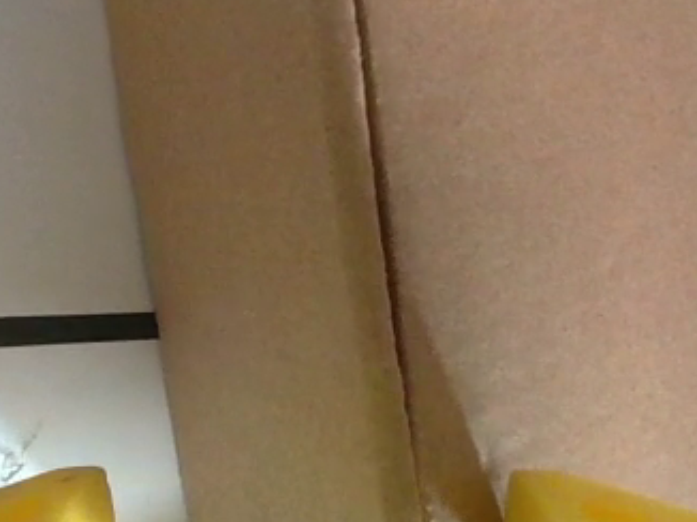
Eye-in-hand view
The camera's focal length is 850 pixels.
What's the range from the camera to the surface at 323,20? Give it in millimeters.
around 79 mm
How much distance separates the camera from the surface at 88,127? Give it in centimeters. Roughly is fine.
around 11 cm
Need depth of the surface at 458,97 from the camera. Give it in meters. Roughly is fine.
around 0.09 m
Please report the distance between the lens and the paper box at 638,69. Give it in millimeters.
around 110 mm
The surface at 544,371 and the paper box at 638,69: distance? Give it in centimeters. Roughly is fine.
around 4 cm
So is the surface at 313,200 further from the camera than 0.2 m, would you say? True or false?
false
